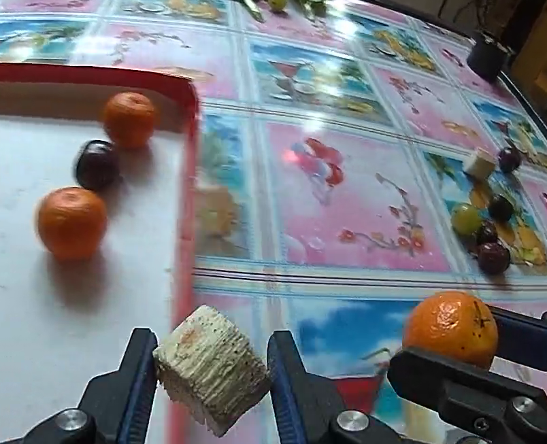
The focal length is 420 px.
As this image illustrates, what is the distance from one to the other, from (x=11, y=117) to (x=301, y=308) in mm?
234

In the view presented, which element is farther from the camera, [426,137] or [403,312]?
[426,137]

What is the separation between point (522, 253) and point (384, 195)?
145 millimetres

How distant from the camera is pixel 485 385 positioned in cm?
10.9

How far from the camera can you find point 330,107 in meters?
0.362

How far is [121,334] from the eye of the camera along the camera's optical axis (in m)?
0.183

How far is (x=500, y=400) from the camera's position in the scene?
105mm

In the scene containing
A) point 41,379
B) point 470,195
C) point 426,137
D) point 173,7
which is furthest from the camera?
point 173,7

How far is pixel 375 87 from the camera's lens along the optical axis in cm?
42.0

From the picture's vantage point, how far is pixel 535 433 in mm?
83

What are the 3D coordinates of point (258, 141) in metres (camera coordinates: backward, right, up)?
(-0.302, -0.010, 0.058)

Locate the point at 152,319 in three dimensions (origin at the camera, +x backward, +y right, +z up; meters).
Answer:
(-0.193, -0.058, -0.047)

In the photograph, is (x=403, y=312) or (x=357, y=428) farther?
(x=403, y=312)

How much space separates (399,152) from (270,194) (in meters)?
0.142

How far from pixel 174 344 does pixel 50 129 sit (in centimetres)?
21.5

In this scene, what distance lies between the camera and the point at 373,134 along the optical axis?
355 mm

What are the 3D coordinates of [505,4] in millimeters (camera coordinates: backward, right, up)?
(-1283, 928, 828)

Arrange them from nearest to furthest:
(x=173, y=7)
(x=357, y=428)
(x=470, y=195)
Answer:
(x=357, y=428) → (x=470, y=195) → (x=173, y=7)

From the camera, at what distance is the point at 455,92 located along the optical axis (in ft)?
1.601

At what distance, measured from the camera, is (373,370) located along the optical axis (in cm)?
21.3

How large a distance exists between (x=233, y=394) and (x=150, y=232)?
14.3 centimetres

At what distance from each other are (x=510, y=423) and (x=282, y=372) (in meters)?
0.067

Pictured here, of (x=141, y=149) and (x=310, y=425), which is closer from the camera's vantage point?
(x=310, y=425)
